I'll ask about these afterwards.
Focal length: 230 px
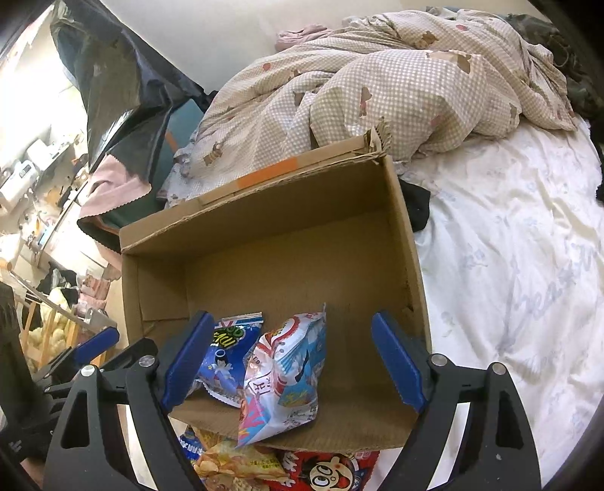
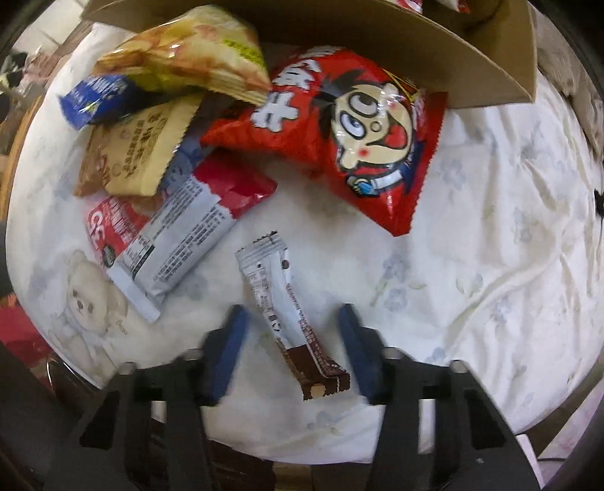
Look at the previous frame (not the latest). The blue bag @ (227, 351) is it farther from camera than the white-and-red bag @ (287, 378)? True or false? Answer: True.
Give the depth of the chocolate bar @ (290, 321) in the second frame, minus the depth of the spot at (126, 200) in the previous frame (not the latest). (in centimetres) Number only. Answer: -33.9
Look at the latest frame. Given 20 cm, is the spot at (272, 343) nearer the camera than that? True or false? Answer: True.
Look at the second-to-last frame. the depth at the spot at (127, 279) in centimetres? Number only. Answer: 21.7
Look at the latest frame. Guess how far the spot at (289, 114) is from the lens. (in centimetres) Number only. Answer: 8.4
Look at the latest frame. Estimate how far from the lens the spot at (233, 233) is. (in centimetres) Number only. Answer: 12.2
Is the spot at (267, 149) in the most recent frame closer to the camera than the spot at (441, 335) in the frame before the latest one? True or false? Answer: True.
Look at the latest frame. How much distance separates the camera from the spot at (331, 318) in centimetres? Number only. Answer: 12.0
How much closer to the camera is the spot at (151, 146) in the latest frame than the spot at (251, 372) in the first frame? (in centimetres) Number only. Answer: 6.1
